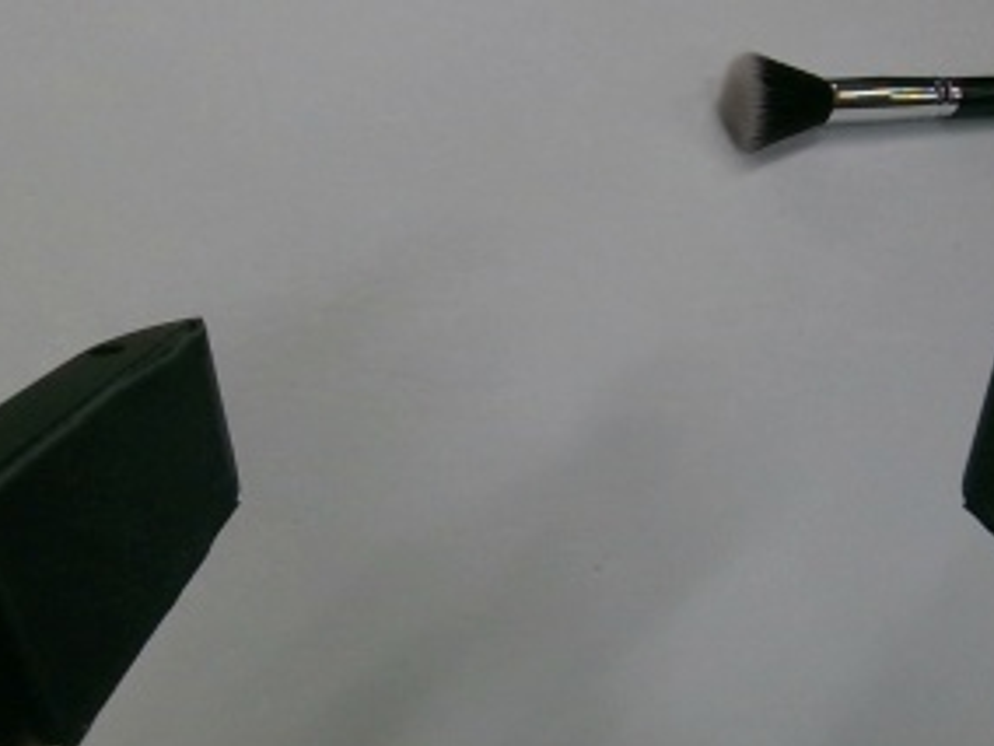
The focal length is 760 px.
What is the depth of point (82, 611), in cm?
6.7
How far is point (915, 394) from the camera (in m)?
0.20
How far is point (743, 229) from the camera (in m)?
0.22
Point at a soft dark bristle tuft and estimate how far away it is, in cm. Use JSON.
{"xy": [775, 96], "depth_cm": 22.2}
